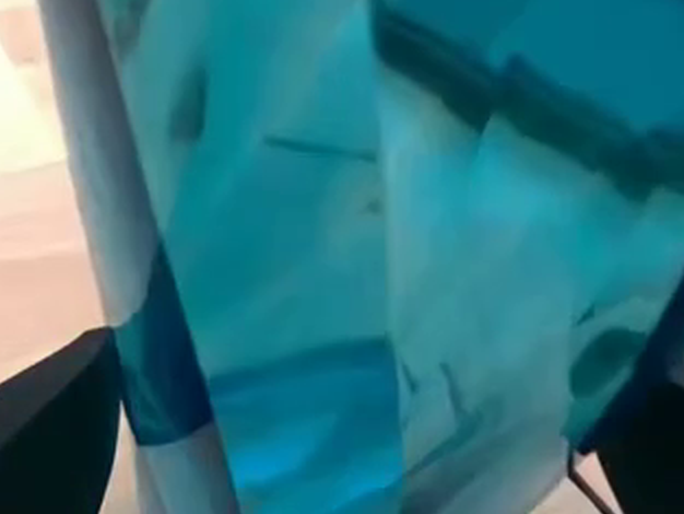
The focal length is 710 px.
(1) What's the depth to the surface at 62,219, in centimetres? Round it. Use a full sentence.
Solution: From the viewpoint of this photo, the surface at 62,219 is 20 cm away.
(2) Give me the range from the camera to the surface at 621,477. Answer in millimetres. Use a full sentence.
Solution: Measured from the camera, the surface at 621,477 is 97 mm away.
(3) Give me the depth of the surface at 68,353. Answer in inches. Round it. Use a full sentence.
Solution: The distance between the lens and the surface at 68,353 is 4 in.
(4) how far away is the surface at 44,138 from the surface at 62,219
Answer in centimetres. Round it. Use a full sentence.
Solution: Measured point to point, the surface at 62,219 and the surface at 44,138 are 12 cm apart.
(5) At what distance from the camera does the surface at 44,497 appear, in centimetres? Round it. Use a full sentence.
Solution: Seen from the camera, the surface at 44,497 lies at a depth of 8 cm.
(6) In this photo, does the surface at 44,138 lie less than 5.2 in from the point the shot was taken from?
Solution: no
